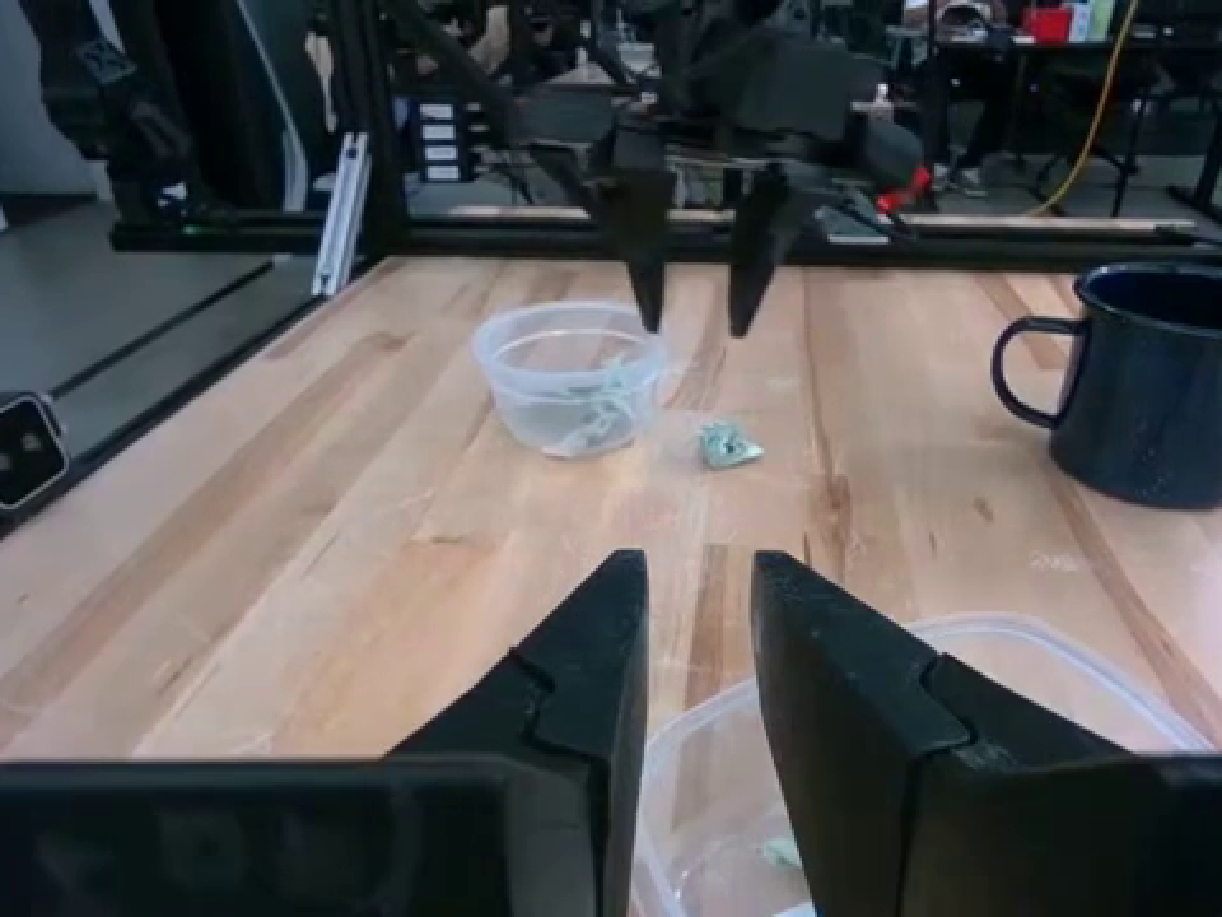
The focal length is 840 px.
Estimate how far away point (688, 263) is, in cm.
73.8
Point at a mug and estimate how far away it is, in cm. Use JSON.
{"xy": [1172, 378], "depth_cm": 36.9}
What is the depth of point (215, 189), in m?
0.85
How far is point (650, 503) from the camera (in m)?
0.41
